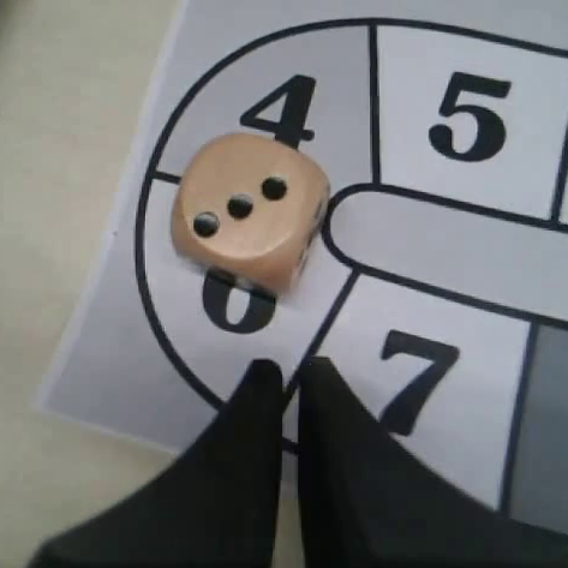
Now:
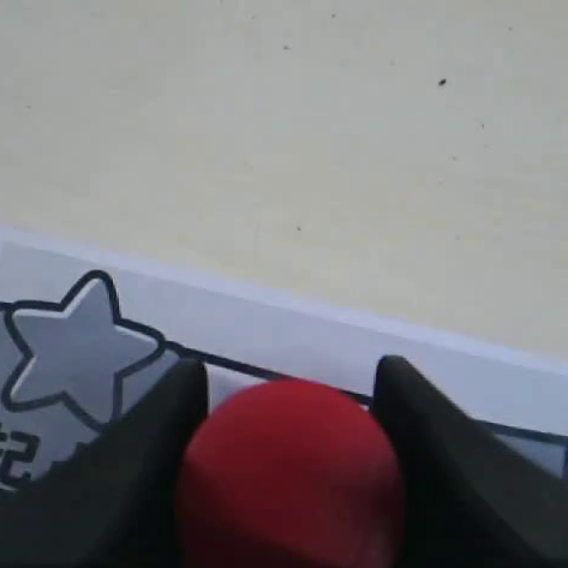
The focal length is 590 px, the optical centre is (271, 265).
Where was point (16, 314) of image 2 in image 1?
out of view
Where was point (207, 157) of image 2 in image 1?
out of view
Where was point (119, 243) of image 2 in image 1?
out of view
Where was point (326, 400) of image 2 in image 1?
out of view
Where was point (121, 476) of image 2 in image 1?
on the gripper
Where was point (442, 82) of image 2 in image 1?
out of view
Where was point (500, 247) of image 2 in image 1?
out of view
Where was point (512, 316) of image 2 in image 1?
out of view
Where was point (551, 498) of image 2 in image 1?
on the gripper
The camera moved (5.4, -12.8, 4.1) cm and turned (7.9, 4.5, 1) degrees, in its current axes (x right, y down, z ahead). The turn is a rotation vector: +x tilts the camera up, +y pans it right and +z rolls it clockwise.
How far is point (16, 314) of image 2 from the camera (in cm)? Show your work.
In image 1: out of view, so can't triangulate
Depth ≈ 15.2 cm
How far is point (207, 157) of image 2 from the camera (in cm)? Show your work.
In image 1: out of view, so can't triangulate
Depth ≈ 16.5 cm
